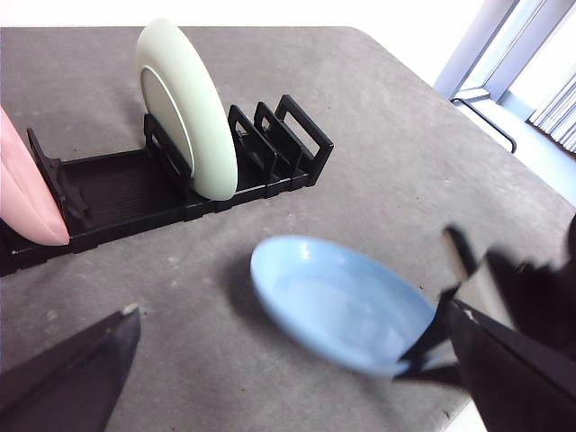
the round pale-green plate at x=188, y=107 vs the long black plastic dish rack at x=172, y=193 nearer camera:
The round pale-green plate
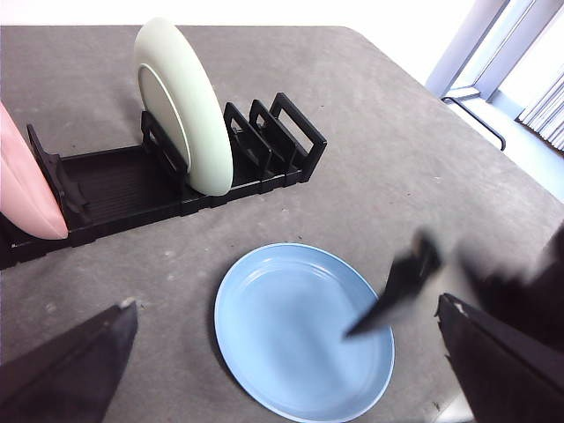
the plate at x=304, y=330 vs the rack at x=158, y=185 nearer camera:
The plate
